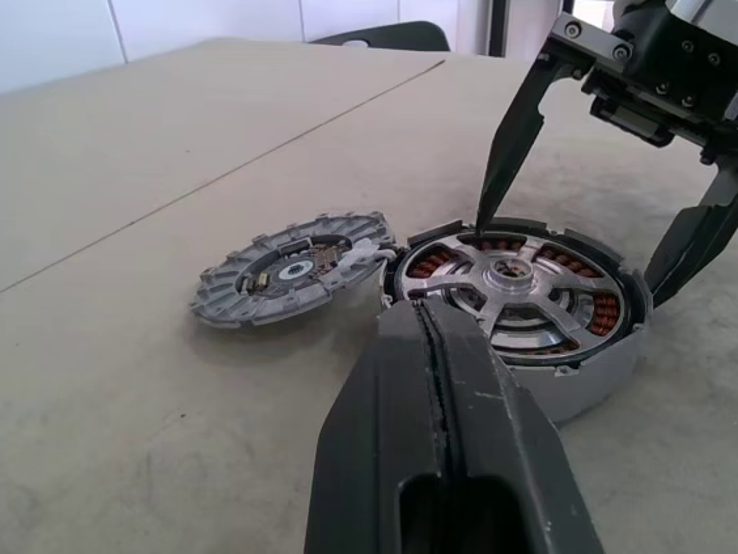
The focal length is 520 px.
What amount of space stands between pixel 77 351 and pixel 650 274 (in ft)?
0.783

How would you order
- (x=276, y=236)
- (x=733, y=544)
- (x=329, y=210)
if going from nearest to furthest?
(x=733, y=544)
(x=276, y=236)
(x=329, y=210)

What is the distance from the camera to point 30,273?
0.875 feet

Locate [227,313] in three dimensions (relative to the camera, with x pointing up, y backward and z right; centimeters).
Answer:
(-1.5, -20.2, -5.6)

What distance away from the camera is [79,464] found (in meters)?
0.166

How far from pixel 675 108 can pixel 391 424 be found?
0.177 metres

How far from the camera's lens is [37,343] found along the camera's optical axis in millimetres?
218

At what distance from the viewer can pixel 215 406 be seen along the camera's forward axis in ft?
0.594

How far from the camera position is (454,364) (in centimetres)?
7.1

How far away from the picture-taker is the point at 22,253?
0.933 feet

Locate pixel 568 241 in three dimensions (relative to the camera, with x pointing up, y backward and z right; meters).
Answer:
(0.014, -0.206, 0.081)

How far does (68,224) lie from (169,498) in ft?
0.728

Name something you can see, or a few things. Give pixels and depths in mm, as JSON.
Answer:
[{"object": "housing", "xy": [580, 375], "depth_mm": 153}]

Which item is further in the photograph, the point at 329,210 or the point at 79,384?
the point at 329,210

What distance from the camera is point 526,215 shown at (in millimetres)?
287

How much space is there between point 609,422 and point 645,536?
0.041 meters

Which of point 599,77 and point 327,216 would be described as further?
point 327,216

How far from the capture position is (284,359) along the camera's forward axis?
199 mm
